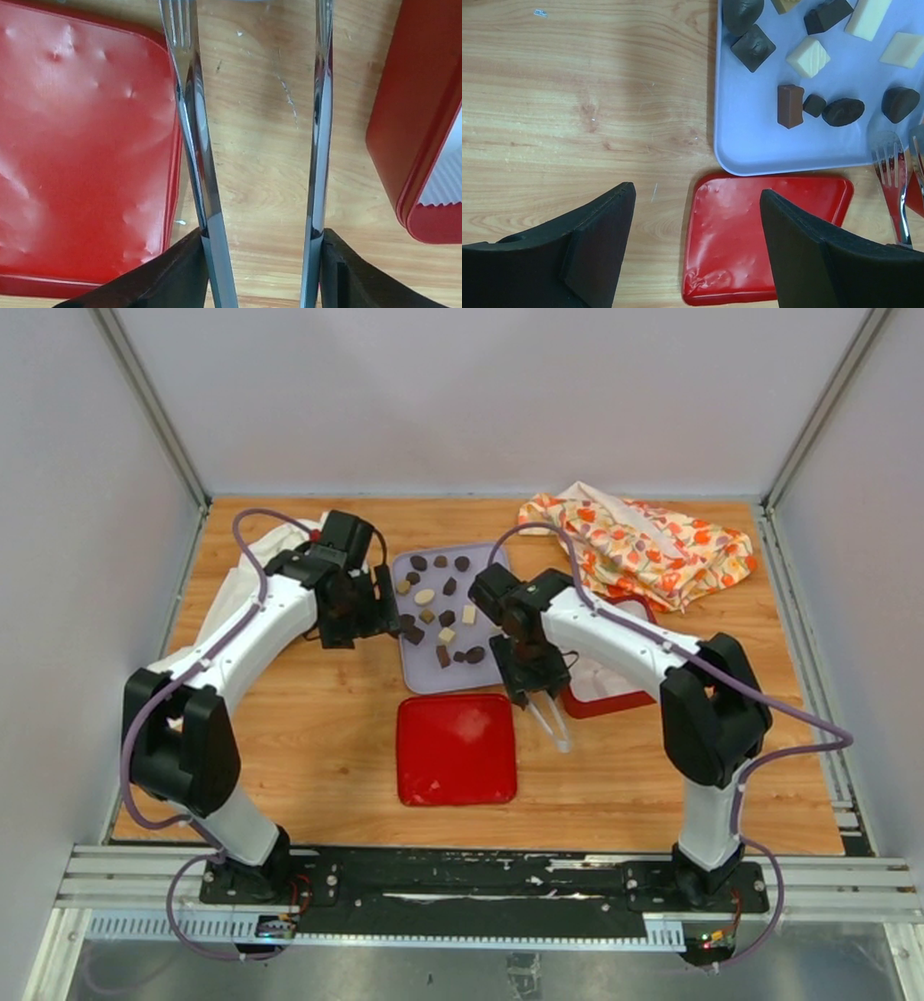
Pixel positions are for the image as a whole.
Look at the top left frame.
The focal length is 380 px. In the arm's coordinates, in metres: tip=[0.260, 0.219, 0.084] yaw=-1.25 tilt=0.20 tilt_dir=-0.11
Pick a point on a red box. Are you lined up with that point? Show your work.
Red box: pixel (440, 90)
Where the gripper would land: (257, 143)
Offset right in the image ≈ 0.063 m
Offset up in the image ≈ 0.052 m
Image right, in the arm's axes = (cos(yaw), sin(yaw)) = (cos(-1.25), sin(-1.25)) = (0.315, -0.949)
Image up, in the arm's axes = (-sin(yaw), cos(yaw)) = (0.949, 0.315)
Move = offset right × image right + offset up × image up = 0.063 × (0.315, -0.949) + 0.052 × (0.949, 0.315) = (0.069, -0.043) m
New position = tip + move = (0.260, 0.219) + (0.069, -0.043) = (0.329, 0.176) m
Distance to move = √(0.069² + (-0.043)²) = 0.081 m
Lined up (within 0.02 m)? 0.081 ≥ 0.02, so no
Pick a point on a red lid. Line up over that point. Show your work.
Red lid: pixel (20, 144)
Where the gripper would land: (257, 143)
Offset right in the image ≈ -0.115 m
Offset up in the image ≈ 0.009 m
Image right, in the arm's axes = (cos(yaw), sin(yaw)) = (cos(-1.25), sin(-1.25)) = (0.315, -0.949)
Image up, in the arm's axes = (-sin(yaw), cos(yaw)) = (0.949, 0.315)
Move = offset right × image right + offset up × image up = -0.115 × (0.315, -0.949) + 0.009 × (0.949, 0.315) = (-0.028, 0.112) m
New position = tip + move = (0.260, 0.219) + (-0.028, 0.112) = (0.232, 0.331) m
Distance to move = √((-0.028)² + 0.112²) = 0.115 m
Lined up before moving (within 0.02 m)? 0.115 ≥ 0.02, so no
